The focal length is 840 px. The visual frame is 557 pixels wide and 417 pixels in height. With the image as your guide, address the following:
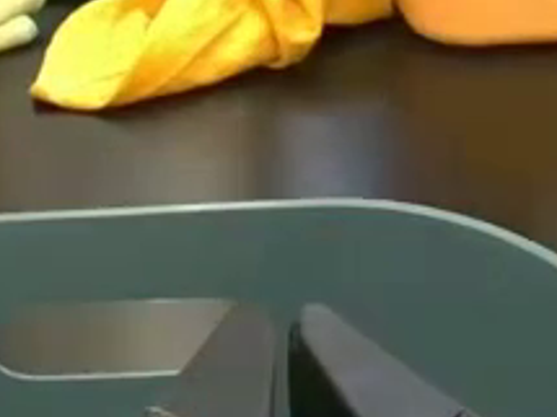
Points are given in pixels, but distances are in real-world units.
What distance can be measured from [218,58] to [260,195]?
14.5 centimetres

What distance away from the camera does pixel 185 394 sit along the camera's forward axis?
0.253 feet

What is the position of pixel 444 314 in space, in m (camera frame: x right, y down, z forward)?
(0.038, 0.024, 0.196)

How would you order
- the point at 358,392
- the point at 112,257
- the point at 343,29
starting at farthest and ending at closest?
the point at 343,29 → the point at 112,257 → the point at 358,392

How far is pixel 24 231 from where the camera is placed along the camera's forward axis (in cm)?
17.9

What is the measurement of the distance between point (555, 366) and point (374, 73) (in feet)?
1.320

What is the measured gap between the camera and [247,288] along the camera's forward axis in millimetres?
198

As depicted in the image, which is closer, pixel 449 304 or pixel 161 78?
pixel 449 304

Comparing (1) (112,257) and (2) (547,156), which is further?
(2) (547,156)

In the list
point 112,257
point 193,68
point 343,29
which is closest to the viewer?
point 112,257

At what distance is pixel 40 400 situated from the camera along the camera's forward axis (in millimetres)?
196

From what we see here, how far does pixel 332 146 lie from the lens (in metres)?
0.470

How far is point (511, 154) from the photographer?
45.7cm

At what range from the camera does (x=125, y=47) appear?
1.777 feet

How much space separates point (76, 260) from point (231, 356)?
105mm

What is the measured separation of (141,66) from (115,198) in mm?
119

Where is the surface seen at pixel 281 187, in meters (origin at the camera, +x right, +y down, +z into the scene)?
(0.000, -0.011, 0.430)

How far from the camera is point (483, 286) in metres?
0.190

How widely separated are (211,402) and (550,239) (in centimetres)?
33.3

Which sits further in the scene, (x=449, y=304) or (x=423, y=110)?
(x=423, y=110)

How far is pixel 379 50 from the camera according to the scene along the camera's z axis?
1.965 feet

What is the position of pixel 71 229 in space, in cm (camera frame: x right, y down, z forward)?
(-4.6, 0.5, 18.1)

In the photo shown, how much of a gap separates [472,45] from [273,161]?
0.219m
